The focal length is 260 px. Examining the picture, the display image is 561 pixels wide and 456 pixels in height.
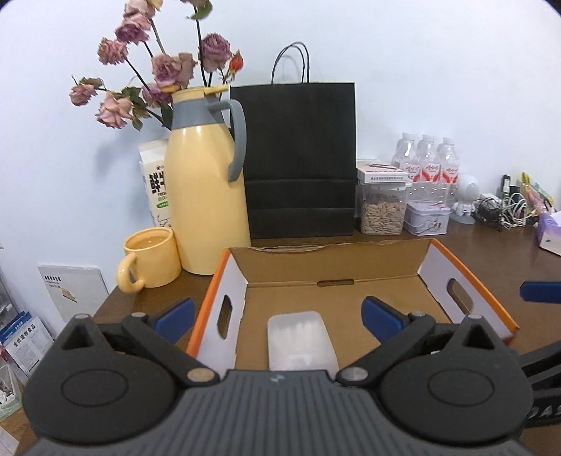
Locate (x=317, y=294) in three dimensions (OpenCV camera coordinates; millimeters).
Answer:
(58, 89, 382)

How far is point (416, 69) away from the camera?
501 millimetres

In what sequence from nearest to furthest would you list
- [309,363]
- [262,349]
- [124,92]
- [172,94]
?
[309,363] < [262,349] < [172,94] < [124,92]

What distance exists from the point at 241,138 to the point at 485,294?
38.5 cm

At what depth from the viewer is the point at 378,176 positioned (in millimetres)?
471

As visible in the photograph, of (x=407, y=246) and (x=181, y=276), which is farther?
(x=181, y=276)

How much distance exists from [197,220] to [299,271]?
0.590 ft

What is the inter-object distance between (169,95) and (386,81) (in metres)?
0.496

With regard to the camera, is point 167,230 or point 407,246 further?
point 167,230

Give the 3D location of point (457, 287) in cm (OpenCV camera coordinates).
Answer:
(24.4, 7.3, 29.2)

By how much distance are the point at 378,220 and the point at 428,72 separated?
42.9 centimetres

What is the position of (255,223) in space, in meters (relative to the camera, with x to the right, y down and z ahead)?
(-0.050, -0.022, 0.565)

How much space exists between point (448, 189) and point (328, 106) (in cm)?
38.8

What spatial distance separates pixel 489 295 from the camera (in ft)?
0.742

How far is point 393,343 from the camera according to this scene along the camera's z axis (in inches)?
2.91

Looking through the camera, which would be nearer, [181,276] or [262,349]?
[262,349]

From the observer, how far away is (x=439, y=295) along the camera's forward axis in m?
0.328

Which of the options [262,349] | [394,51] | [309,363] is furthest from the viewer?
[394,51]

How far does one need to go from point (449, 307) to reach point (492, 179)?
1.949 feet

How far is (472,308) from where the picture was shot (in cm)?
25.3

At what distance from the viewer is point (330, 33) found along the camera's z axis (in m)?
0.480

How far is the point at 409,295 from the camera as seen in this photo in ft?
1.169

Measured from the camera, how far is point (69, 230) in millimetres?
711
